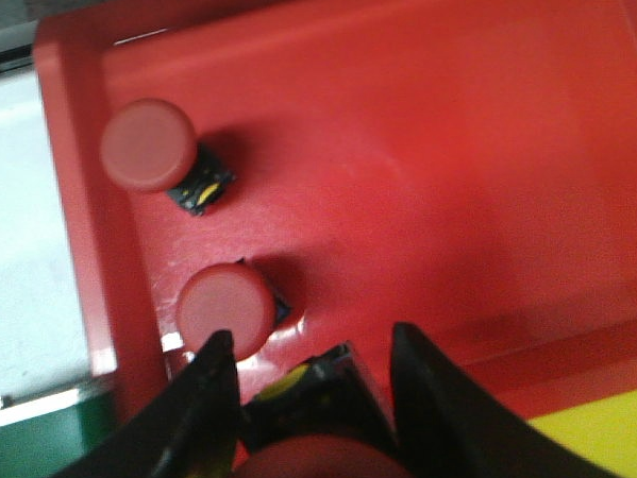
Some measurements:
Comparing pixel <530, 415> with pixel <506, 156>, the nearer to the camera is pixel <530, 415>.
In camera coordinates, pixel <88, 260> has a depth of 245 millimeters.
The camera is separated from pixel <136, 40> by 283 millimeters.
